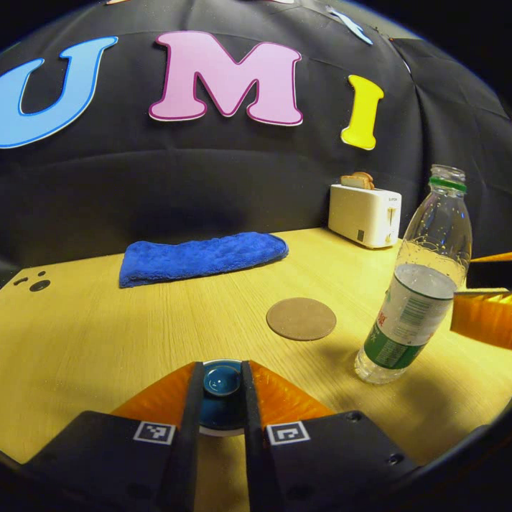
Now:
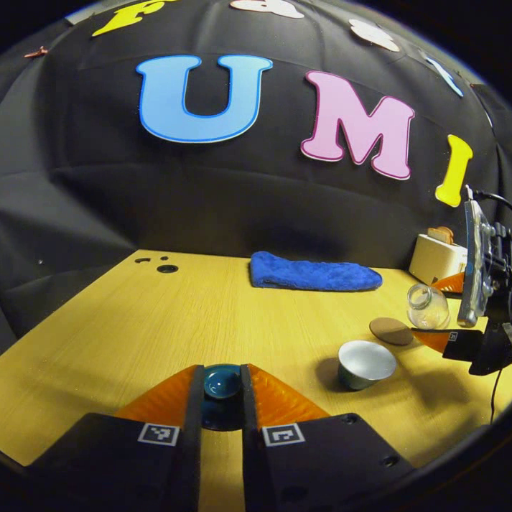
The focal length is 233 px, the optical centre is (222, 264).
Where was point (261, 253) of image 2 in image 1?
[136, 244]
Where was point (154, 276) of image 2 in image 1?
[25, 297]
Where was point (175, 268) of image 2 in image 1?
[47, 283]
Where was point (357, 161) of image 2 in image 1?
[227, 113]
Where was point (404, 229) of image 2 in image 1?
[311, 182]
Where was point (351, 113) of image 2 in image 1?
[213, 64]
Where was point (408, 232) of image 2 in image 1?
[316, 184]
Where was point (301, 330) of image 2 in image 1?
[163, 340]
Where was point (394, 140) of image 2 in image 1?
[275, 84]
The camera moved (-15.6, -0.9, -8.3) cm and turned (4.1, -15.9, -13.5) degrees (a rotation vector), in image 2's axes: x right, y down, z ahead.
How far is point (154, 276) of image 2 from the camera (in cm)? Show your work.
In image 1: (25, 297)
Lens distortion: too large to triangulate
Estimated depth ≈ 54.2 cm
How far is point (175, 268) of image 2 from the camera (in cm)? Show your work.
In image 1: (47, 283)
Lens distortion: too large to triangulate
Estimated depth ≈ 59.9 cm
